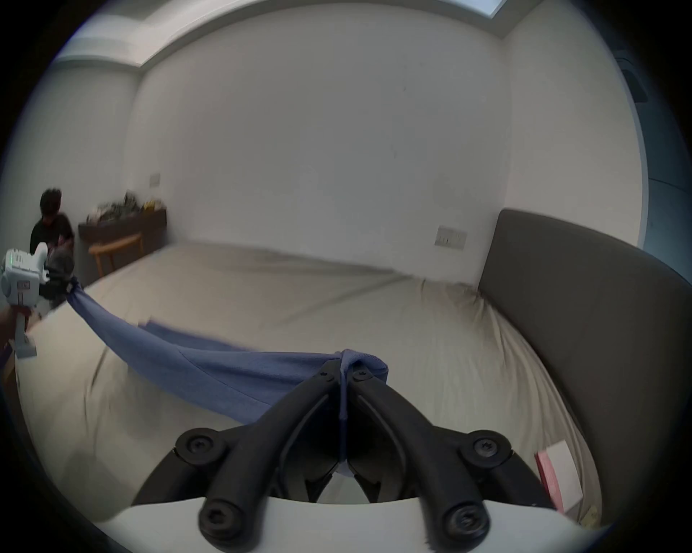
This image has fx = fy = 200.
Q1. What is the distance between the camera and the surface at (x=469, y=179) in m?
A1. Roughly 0.88 meters.

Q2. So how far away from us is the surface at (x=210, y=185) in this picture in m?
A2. Roughly 1.06 meters.

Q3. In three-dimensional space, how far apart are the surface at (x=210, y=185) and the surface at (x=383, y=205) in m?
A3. Roughly 1.10 meters.

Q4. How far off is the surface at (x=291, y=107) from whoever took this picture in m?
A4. Roughly 0.84 meters.

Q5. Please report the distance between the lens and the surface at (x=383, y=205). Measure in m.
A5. Roughly 1.01 meters.

